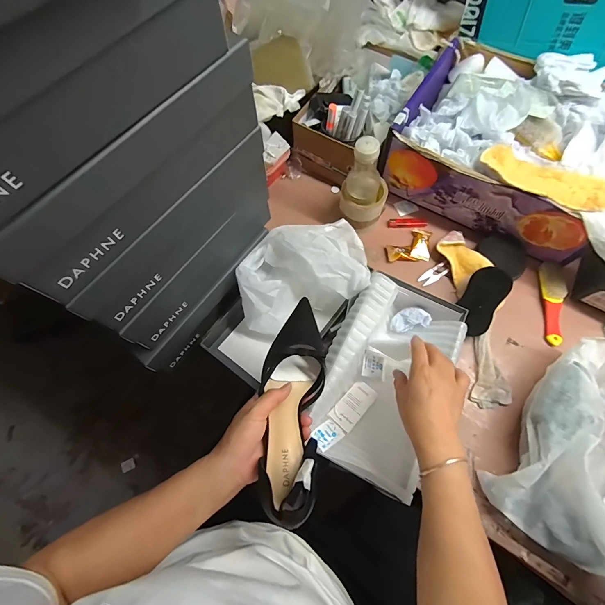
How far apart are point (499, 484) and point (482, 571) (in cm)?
20.8

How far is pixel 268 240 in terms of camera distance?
0.576 meters

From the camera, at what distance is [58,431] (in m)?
1.206

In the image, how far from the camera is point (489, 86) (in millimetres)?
597

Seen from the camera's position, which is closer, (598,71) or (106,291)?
(106,291)

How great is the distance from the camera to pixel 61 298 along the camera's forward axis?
0.309m

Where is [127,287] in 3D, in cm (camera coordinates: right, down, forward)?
(-20.3, -1.7, 37.5)

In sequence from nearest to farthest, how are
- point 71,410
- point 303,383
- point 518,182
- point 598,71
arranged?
point 303,383, point 518,182, point 598,71, point 71,410

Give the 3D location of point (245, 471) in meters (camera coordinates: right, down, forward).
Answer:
(-0.063, 0.186, 0.358)

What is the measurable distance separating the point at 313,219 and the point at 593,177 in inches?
19.31

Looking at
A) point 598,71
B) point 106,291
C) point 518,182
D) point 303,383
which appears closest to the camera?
point 106,291

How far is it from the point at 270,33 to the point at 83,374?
1313 mm

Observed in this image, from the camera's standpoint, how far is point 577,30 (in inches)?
22.53

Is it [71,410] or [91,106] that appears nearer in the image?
[91,106]

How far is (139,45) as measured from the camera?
0.237 meters

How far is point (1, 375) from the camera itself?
4.205ft

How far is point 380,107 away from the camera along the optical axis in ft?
2.212

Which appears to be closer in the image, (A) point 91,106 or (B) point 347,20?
(A) point 91,106

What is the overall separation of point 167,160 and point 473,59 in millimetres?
705

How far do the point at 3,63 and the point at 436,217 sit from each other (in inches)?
26.55

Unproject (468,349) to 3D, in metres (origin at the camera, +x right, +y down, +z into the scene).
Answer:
(0.301, 0.085, 0.586)

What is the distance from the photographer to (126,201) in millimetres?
302

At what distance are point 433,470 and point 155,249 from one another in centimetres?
39.9
